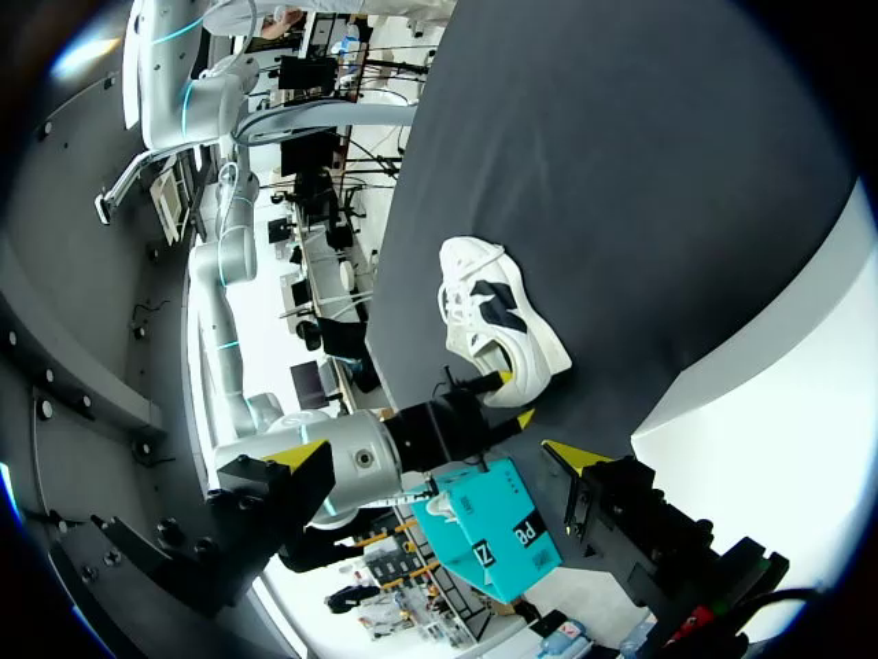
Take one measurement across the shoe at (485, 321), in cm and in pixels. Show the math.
Real size ≈ 13.1 cm
Endpoints: (446, 345), (525, 299)
Apparent size = √((525 - 446)² + (345 - 299)²) = 91 px
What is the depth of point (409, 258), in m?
0.708
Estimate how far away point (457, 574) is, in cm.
59.8
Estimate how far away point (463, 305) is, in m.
0.393
